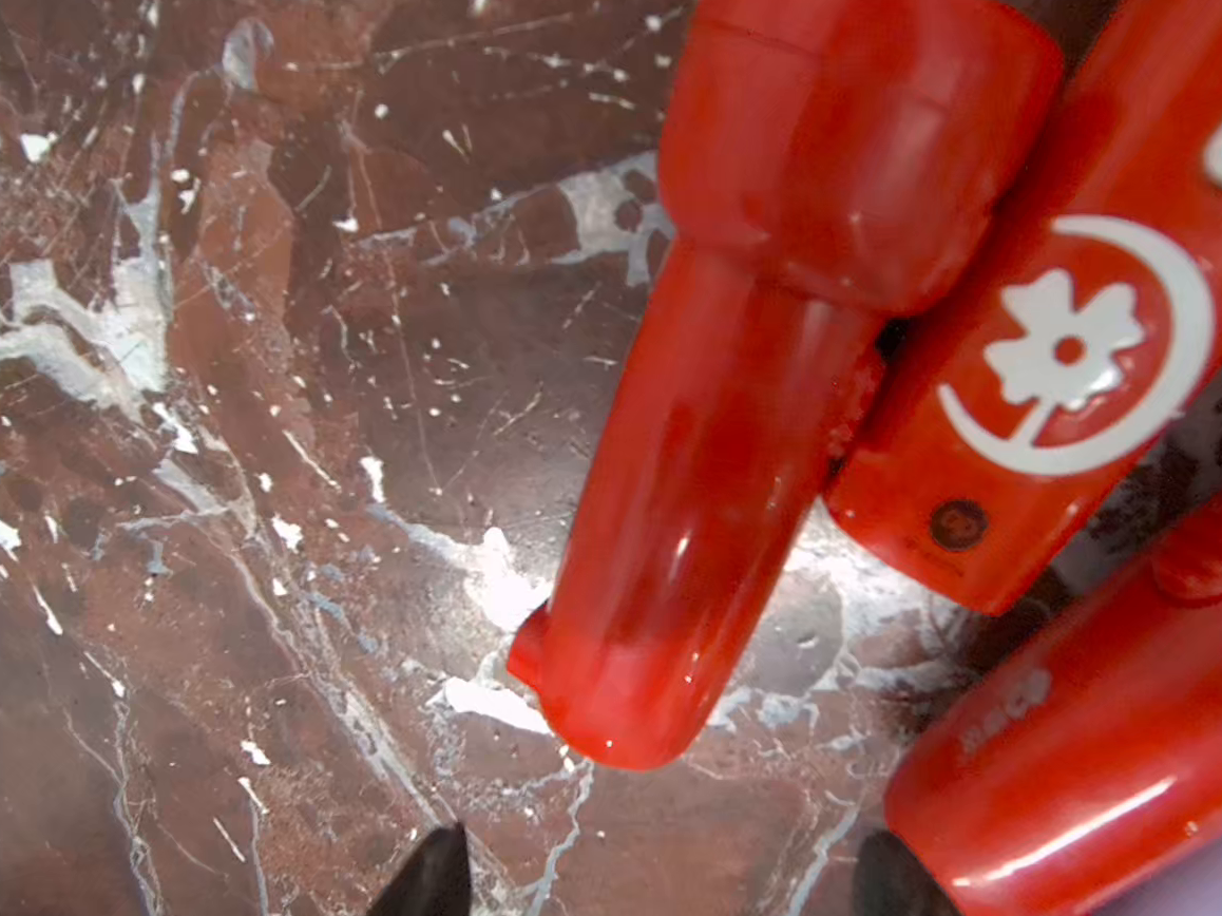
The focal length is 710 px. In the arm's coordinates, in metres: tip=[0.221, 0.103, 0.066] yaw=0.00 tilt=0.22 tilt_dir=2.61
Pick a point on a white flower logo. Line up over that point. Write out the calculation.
White flower logo: at (1054, 368)
Where the gripper would land: (692, 708)
Gap right in the image ≈ 0.047 m
Gap up in the image ≈ 0.058 m
Image right, in the arm's axes = (cos(yaw), sin(yaw)) = (cos(0.00), sin(0.00)) = (1.000, 0.000)
Image up, in the arm's axes = (-sin(yaw), cos(yaw)) = (0.000, 1.000)
Move = gap right × image right + gap up × image up = 0.047 × (1.000, 0.000) + 0.058 × (0.000, 1.000) = (0.047, 0.058) m
Target = tip + move = (0.221, 0.103) + (0.047, 0.058) = (0.268, 0.161) m
Length of the move = √(0.047² + 0.058²) = 0.075 m
Lined up before the move (within 0.02 m)? 0.075 ≥ 0.02, so no
